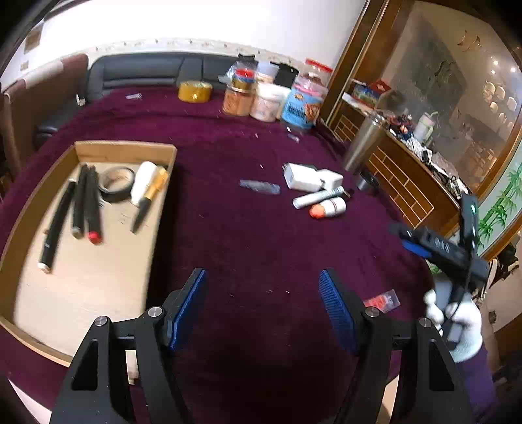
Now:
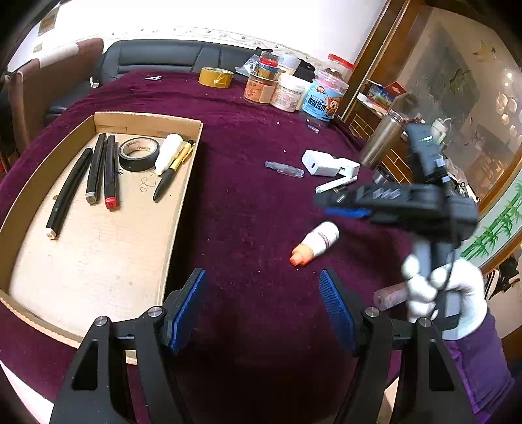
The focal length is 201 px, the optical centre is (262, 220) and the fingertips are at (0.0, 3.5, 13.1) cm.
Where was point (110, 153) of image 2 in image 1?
[91, 186]
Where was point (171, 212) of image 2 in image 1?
[147, 242]
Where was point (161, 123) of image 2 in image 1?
[137, 150]
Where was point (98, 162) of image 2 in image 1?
[80, 196]
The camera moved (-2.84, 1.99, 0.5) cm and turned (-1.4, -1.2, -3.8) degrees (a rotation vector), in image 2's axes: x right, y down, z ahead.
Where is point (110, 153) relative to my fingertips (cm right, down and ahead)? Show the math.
In image 1: (91, 186)
Lens distortion: too large to triangulate
Depth by eye ≈ 19.2 cm
Right of the camera ≈ -19.5 cm
Down from the camera ≈ -8.5 cm
From the fingertips = (right, down, depth) - fingertips = (-19.5, -8.5, 19.2) - (0.0, 3.5, 13.1) = (-19.5, -12.0, 6.1) cm
Between the fingers? no
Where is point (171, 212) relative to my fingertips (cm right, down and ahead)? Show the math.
In image 1: (147, 242)
Lens distortion: too large to triangulate
Depth by eye ≈ 19.4 cm
Right of the camera ≈ -9.5 cm
Down from the camera ≈ -0.8 cm
From the fingertips = (right, down, depth) - fingertips = (-9.5, -0.8, 19.4) - (0.0, 3.5, 13.1) = (-9.5, -4.3, 6.3) cm
Between the fingers? no
